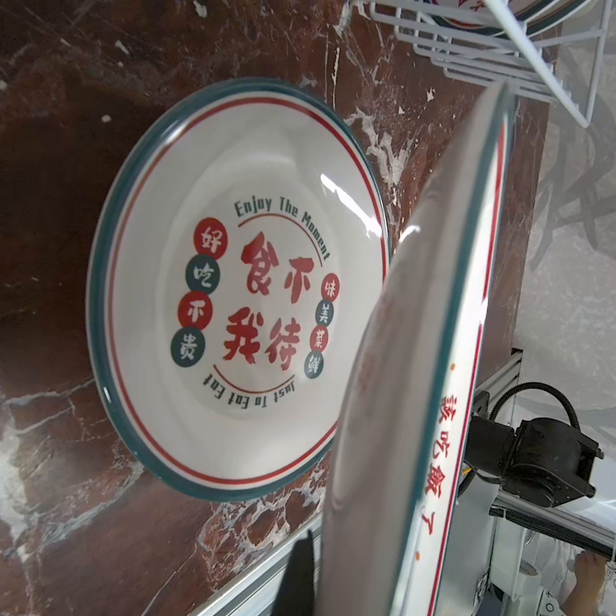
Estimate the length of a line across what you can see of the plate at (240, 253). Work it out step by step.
True size ≈ 17.9 cm
Edges: (166, 481), (293, 87)
Apparent size = √((293 − 166)² + (481 − 87)²) = 414 px
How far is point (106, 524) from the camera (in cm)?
17.6
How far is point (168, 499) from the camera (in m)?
0.199
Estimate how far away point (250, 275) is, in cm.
20.3
